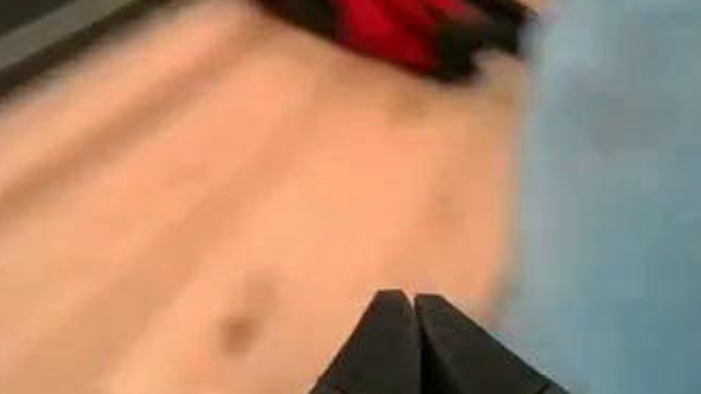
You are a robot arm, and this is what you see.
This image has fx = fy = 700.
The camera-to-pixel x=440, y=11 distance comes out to 0.599m.
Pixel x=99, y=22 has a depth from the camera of 0.539m.
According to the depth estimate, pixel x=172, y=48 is 0.559m from the camera.
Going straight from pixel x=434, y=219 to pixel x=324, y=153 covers 0.095m.
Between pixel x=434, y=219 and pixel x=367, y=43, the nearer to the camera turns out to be pixel x=434, y=219.
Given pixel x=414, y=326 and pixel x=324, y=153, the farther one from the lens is pixel x=324, y=153.
